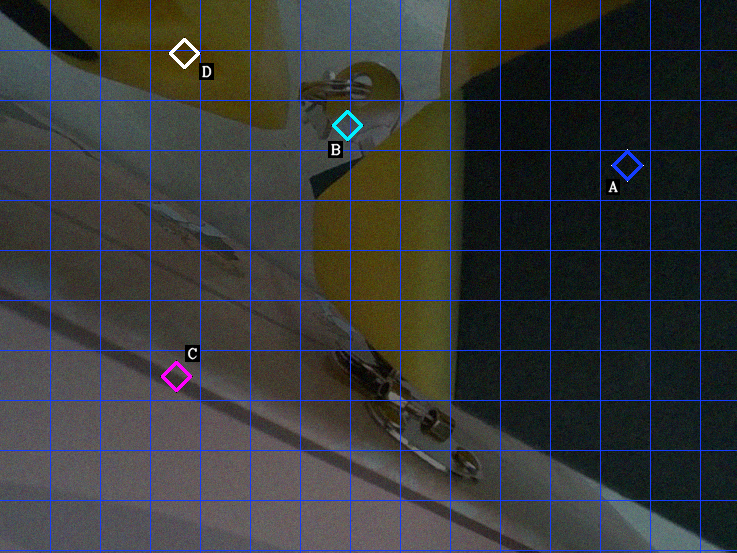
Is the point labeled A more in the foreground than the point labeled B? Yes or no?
Yes.
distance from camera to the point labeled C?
The point labeled C sits 58 millimetres from the camera.
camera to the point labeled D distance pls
The estimated depth of the point labeled D from the camera is 72 millimetres.
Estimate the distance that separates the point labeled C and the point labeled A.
The straight-line distance between the point labeled C and the point labeled A is 58 millimetres.
